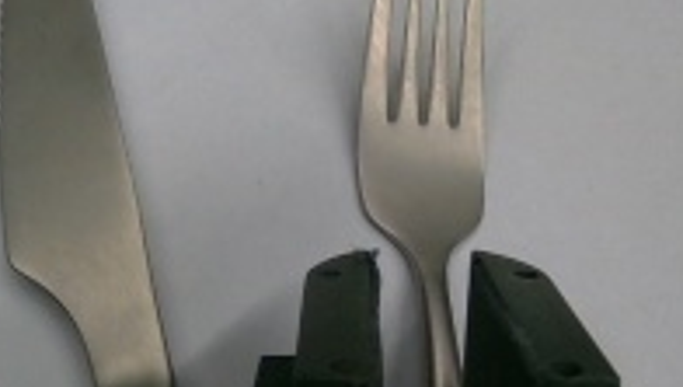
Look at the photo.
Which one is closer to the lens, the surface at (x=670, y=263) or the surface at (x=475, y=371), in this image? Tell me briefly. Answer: The surface at (x=475, y=371) is the nearer one.
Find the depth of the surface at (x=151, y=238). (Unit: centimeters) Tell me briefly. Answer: The surface at (x=151, y=238) sits about 12.7 centimeters away.
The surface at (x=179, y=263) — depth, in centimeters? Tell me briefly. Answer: 12.6 centimeters.
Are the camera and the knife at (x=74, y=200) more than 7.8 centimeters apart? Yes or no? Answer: yes
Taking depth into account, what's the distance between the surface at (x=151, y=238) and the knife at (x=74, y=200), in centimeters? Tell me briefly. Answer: 1.4 centimeters
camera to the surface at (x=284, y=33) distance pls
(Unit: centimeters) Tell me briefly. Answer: Roughly 15.8 centimeters.
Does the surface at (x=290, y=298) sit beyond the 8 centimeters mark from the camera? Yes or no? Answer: yes
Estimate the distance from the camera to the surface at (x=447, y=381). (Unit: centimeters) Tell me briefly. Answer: 10.0 centimeters.
